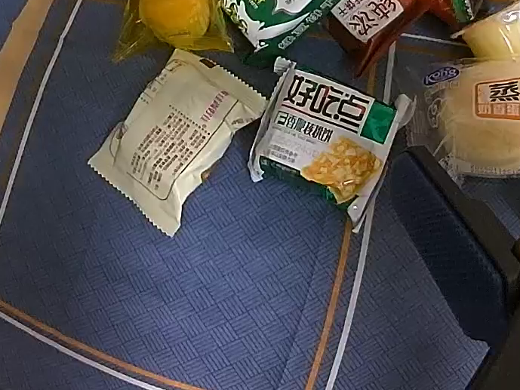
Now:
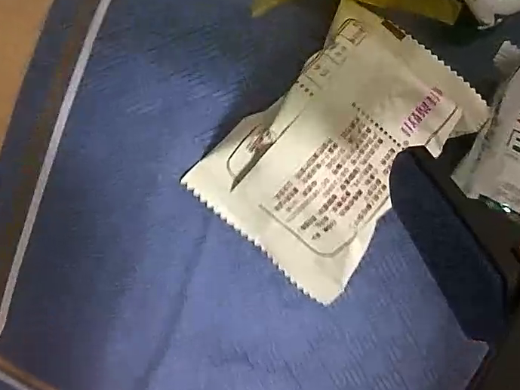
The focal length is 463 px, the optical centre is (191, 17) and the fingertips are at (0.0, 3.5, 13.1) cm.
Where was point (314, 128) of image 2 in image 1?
[148, 121]
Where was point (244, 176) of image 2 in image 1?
[117, 155]
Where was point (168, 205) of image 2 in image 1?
[80, 179]
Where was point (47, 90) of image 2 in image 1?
[17, 123]
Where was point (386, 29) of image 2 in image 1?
[201, 62]
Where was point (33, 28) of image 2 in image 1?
[10, 90]
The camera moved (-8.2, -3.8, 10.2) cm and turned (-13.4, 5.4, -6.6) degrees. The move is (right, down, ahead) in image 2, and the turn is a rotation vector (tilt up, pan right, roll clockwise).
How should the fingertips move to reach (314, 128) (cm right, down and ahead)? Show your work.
Match in image 1: (148, 121)
Lens distortion: small
Without the rotation = (148, 121) rotated by (13.4, -5.4, 6.6) degrees = (99, 4)
Shift in x = 99 - 314 = -215 px
Pixels from centre = 99 - 191 = -92 px
Depth = (focal length * move right - pixels from centre * move ahead) / shift = (463 * (-8.2) - (-92) * 10.2) / (-215) = (-3796.6 - (-938.4)) / (-215) = -2858.2 / (-215) = 13.3 cm
Right of the camera: about 3.7 cm
Down from the camera: about 3.4 cm
Offset = (right, down, depth) - fingertips = (3.7, 3.4, 13.3) - (0.0, 3.5, 13.1) = (3.7, -0.1, 0.2) cm
Is that point where the fingertips would close? maybe
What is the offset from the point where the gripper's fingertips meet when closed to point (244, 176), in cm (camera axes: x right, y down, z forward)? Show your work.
Match in image 1: (117, 155)
Lens distortion: small
Without the rotation = (117, 155) rotated by (13.4, -5.4, 6.6) degrees = (66, 33)
Shift in x = 66 - 244 = -178 px
Pixels from centre = 66 - 191 = -125 px
Depth = (focal length * move right - pixels from centre * move ahead) / shift = (463 * (-8.2) - (-125) * 10.2) / (-178) = (-3796.6 - (-1275)) / (-178) = -2521.6 / (-178) = 14.2 cm
Right of the camera: about 1.7 cm
Down from the camera: about 5.1 cm
Offset = (right, down, depth) - fingertips = (1.7, 5.1, 14.2) - (0.0, 3.5, 13.1) = (1.7, 1.6, 1.1) cm
Is that point where the fingertips would close? no
